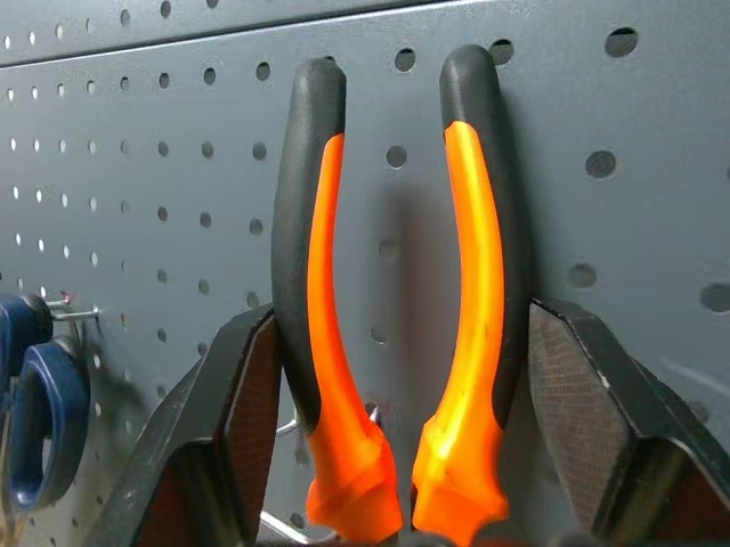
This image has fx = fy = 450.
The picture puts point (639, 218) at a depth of 3.7 inches.
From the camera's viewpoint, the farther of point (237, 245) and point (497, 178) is point (237, 245).
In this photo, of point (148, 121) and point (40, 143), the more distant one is point (40, 143).
